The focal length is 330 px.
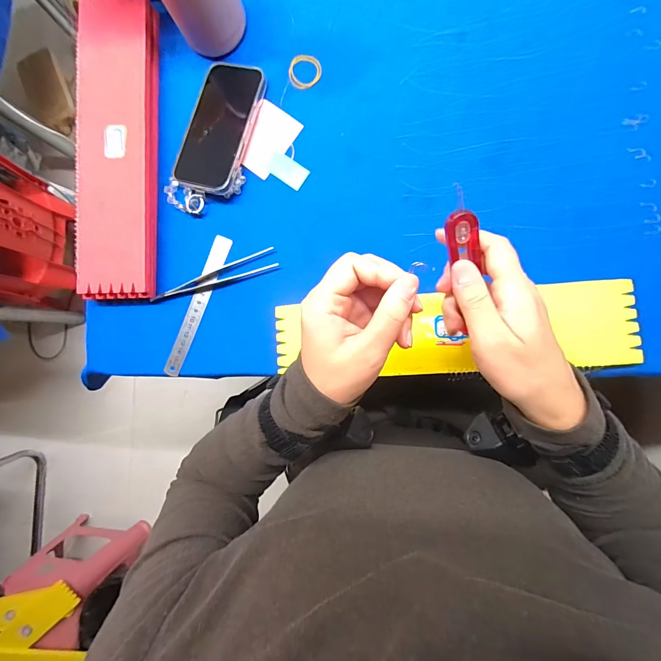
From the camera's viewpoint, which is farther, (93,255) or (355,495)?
(93,255)

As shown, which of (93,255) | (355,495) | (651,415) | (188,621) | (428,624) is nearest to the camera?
(428,624)

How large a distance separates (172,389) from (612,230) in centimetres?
121.6

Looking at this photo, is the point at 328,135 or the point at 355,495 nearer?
the point at 355,495

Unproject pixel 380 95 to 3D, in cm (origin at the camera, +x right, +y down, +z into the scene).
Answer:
(5.6, -26.0, 36.4)

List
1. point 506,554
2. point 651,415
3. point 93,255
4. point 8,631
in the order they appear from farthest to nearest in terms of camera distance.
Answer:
point 8,631 > point 651,415 > point 93,255 > point 506,554

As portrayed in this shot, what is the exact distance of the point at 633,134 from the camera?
1.092 feet

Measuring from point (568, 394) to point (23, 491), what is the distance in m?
2.192

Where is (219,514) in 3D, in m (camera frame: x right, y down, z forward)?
(-0.093, 0.153, 0.274)

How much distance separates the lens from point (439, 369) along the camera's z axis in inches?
13.04

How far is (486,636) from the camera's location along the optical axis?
0.151 meters

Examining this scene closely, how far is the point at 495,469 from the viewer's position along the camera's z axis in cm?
27.7

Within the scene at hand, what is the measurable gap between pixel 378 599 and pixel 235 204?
38.6 centimetres

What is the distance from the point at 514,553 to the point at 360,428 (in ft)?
0.439

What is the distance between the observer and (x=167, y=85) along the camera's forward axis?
40.4 cm

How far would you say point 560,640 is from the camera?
5.83 inches

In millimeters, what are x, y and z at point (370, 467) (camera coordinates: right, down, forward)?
(33, 115, 276)

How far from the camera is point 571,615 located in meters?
0.155

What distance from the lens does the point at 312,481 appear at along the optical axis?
272mm

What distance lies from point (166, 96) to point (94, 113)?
0.273 ft

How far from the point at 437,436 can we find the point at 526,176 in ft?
1.006

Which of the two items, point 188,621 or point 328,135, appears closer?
point 188,621

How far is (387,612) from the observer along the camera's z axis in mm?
165
